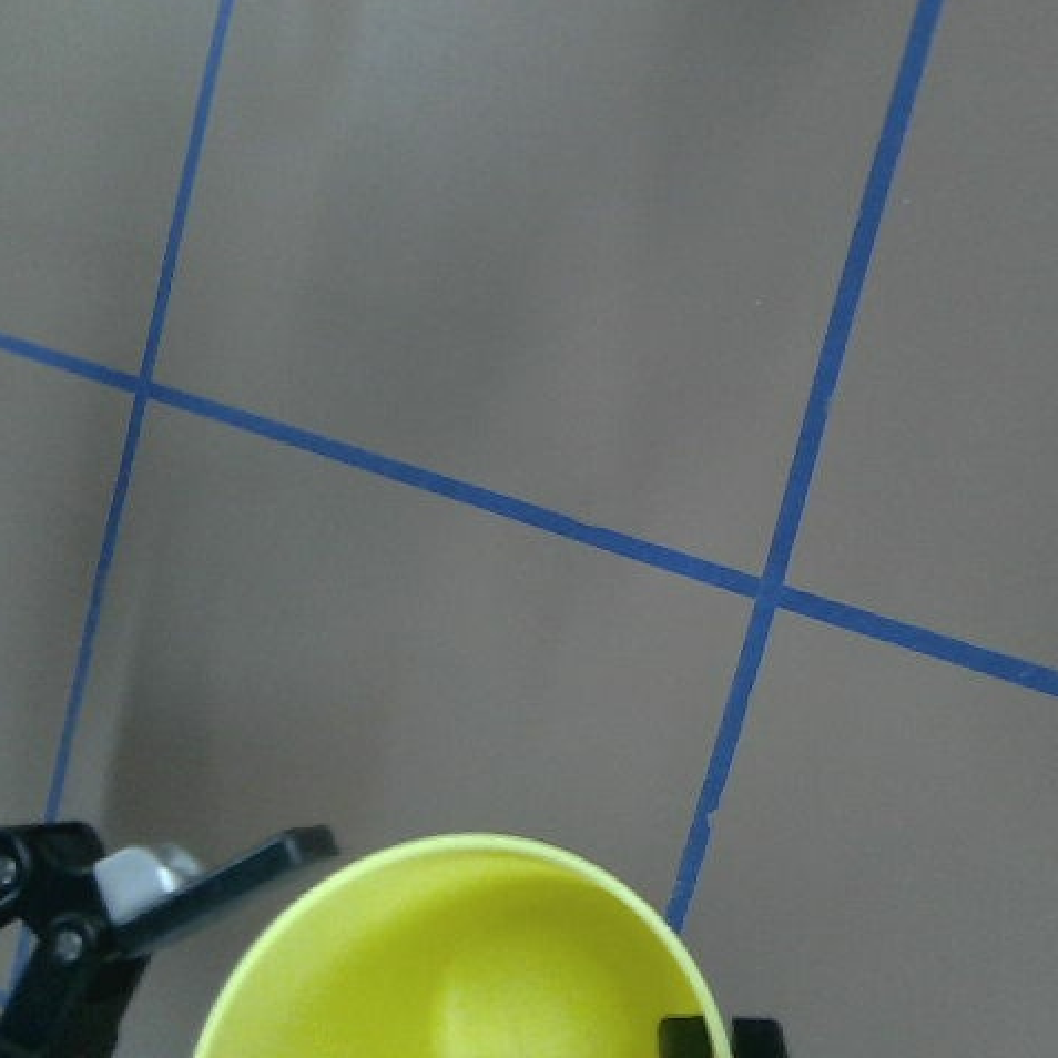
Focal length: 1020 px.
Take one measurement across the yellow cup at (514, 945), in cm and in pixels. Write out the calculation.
Physical size ≈ 8.1 cm
Edge pixels: (253, 945), (682, 945)
Size in the image = 682 - 253 = 429 px
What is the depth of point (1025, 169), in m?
0.417
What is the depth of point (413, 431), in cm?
53.3
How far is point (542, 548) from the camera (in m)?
0.500
